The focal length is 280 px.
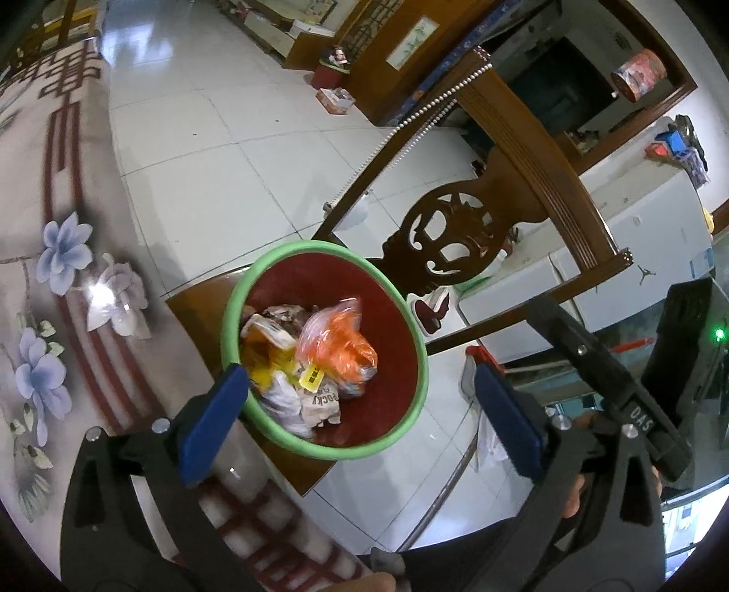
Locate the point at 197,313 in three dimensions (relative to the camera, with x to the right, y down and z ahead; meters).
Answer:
(-0.288, 0.050, 0.430)

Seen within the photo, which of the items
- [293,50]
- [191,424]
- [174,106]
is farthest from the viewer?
[293,50]

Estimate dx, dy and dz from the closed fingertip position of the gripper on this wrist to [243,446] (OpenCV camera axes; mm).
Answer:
(-75, 67, 14)

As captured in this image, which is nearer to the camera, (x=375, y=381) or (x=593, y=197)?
(x=375, y=381)

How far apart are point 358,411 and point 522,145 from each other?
46.7 cm

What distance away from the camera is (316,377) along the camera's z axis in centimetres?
37.6

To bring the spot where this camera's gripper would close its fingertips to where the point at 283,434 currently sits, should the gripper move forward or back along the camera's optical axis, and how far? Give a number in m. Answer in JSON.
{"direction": "forward", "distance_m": 0.085}

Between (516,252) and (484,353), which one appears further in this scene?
(516,252)

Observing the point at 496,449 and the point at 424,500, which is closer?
the point at 424,500

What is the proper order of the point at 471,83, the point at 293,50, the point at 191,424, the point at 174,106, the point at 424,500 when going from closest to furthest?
the point at 191,424 → the point at 471,83 → the point at 424,500 → the point at 174,106 → the point at 293,50

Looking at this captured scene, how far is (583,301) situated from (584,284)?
3.181 feet

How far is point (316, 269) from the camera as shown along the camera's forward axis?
36.3 cm

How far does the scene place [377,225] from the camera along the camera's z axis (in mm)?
1448

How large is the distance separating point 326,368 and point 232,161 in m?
1.164

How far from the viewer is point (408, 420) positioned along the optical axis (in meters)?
0.284

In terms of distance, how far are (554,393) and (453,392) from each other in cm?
53.8

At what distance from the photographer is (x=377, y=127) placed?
6.398ft

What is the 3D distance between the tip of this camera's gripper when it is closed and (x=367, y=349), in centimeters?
26.4

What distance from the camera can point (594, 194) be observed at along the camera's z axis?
113.1 cm

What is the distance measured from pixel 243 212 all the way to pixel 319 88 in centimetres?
140.9

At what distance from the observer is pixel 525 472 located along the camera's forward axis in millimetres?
62

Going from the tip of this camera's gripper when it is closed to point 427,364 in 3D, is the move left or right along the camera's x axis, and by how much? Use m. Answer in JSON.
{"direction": "right", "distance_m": 0.082}

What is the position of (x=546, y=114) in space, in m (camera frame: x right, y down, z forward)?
(2.278, -2.114, 2.431)

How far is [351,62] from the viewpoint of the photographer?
1703mm

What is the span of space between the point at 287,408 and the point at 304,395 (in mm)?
33

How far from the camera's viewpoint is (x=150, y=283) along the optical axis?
0.168 m

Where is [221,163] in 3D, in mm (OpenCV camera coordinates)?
(-639, -553, 1072)
